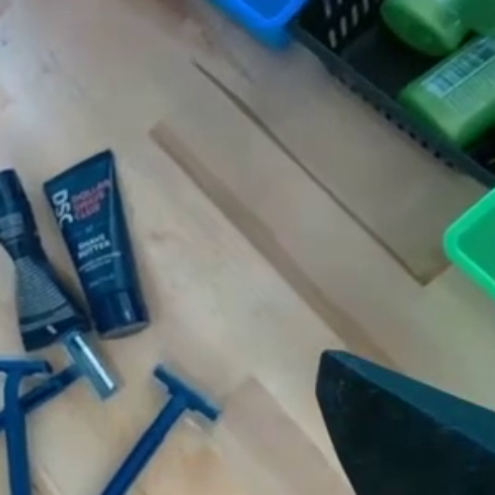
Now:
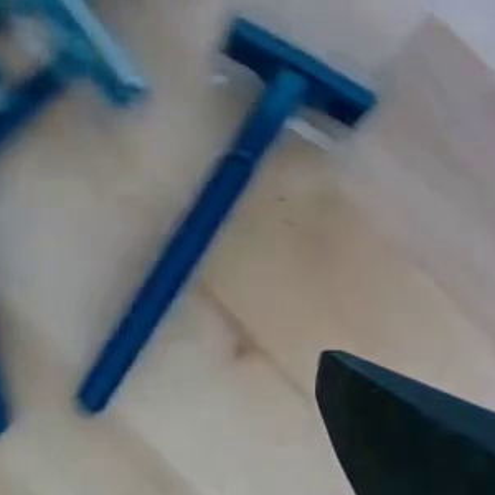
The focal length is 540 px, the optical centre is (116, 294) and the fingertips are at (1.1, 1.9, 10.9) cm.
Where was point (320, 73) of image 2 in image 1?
[195, 395]
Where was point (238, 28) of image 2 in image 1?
[159, 370]
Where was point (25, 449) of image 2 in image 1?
out of view
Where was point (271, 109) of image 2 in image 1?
[174, 407]
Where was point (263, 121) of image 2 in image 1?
[170, 412]
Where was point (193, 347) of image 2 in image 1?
out of view
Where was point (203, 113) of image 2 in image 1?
[145, 402]
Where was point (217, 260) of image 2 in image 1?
[149, 475]
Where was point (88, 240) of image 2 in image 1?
[85, 455]
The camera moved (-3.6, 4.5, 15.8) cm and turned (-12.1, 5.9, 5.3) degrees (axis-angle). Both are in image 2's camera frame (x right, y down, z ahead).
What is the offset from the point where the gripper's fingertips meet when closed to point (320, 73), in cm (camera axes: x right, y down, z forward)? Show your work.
Same point in image 1: (195, 395)
Lens distortion: small
Corrected for the turn = (195, 395) rotated by (12.1, -5.9, -5.3) degrees = (141, 274)
Disparity in y = 274 - 73 = 201 px
Pixels from centre = 274 - 294 = -20 px
Depth = (focal length * move down - pixels from centre * move ahead) / disparity = (540 * 4.5 - (-20) * 15.8) / 201 = (2430 - (-316)) / 201 = 2746 / 201 = 13.7 cm
Right of the camera ≈ 5.3 cm
Down from the camera ≈ -5.7 cm
Offset = (right, down, depth) - fingertips = (5.3, -5.7, 13.7) - (1.1, 1.9, 10.9) = (4.2, -7.6, 2.8) cm
Between the fingers? no
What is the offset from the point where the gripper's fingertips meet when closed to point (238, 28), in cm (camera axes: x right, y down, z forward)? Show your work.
Same point in image 1: (159, 370)
Lens distortion: small
Corrected for the turn = (159, 370) rotated by (12.1, -5.9, -5.3) degrees = (105, 254)
Disparity in y = 254 - 28 = 226 px
Pixels from centre = 254 - 294 = -40 px
Depth = (focal length * move down - pixels from centre * move ahead) / disparity = (540 * 4.5 - (-40) * 15.8) / 226 = (2430 - (-632)) / 226 = 3062 / 226 = 13.5 cm
Right of the camera = (x - centre x) * depth / focal length = (238 - 116) * 13.5 / 540 = 3.0 cm
Down from the camera = (y - centre y) * depth / focal length = (28 - 294) * 13.5 / 540 = -6.7 cm
Offset = (right, down, depth) - fingertips = (3.0, -6.7, 13.5) - (1.1, 1.9, 10.9) = (1.9, -8.6, 2.6) cm
Between the fingers? no
